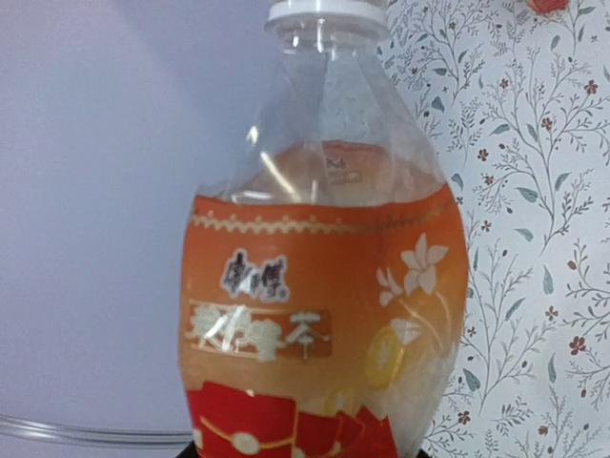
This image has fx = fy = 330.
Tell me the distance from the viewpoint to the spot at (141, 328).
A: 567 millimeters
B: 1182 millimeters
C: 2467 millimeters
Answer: A
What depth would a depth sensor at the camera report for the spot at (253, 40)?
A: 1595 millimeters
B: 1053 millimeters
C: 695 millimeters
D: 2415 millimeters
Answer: C
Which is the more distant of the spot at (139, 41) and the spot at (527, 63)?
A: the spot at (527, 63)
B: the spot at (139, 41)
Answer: B
